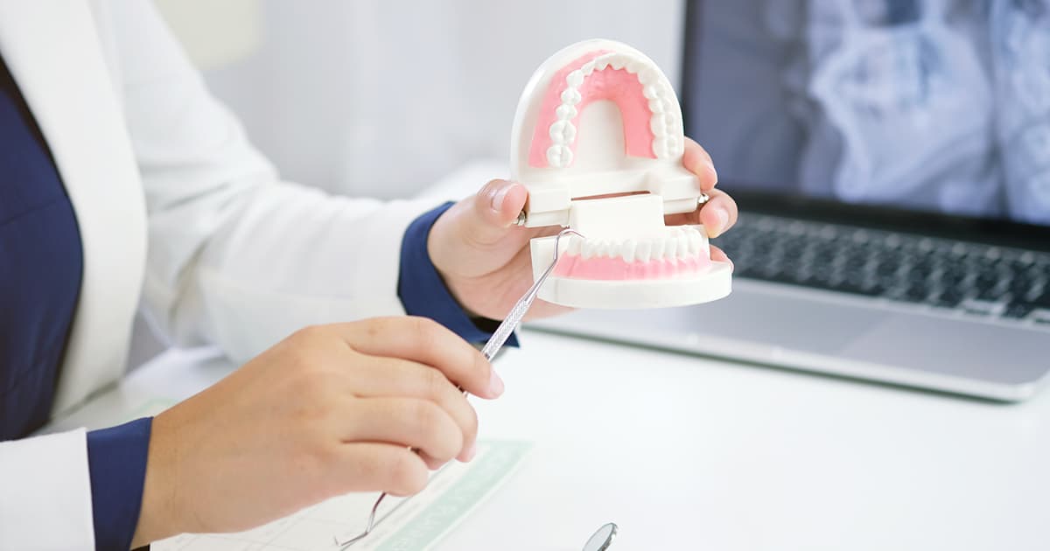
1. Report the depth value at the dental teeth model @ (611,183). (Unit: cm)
Around 71.6 centimeters.
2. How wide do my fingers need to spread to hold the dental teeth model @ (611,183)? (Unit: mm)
Around 69 millimeters.
